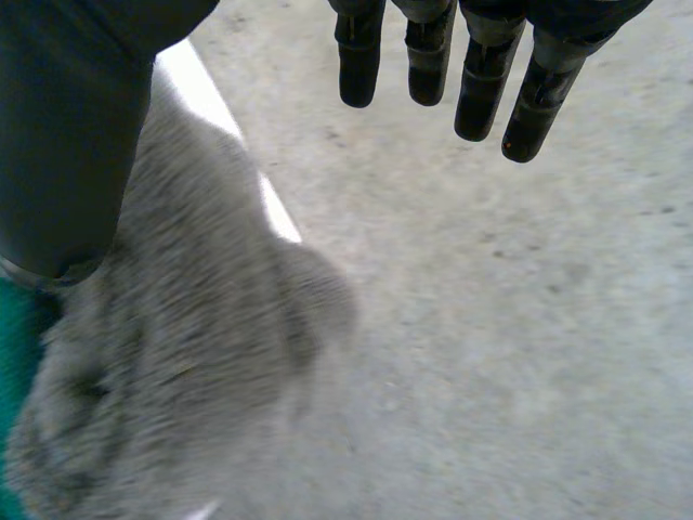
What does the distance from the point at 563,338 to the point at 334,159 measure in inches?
13.89

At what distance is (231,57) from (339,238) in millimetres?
286

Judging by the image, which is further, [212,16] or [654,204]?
[212,16]

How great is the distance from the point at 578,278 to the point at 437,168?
0.677 ft

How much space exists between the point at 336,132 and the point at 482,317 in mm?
295

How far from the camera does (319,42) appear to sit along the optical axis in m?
0.538

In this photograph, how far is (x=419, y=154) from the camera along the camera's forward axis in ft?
1.707

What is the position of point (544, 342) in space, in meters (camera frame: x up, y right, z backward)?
(-0.103, 0.239, -0.504)

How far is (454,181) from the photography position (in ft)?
1.681

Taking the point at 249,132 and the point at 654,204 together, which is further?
the point at 249,132

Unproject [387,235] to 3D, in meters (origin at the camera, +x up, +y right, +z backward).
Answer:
(0.026, 0.056, -0.541)

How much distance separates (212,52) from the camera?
0.579m

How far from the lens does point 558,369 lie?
503 mm

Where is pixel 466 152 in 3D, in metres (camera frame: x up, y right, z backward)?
(0.124, 0.146, -0.506)

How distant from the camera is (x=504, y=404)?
524 millimetres

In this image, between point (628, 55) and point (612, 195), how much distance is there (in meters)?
0.148

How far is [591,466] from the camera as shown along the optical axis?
50.4cm

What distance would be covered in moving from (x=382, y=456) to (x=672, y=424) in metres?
0.343

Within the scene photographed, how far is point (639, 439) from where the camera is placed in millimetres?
487

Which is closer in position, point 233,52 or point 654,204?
point 654,204

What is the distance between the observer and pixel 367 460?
582 mm
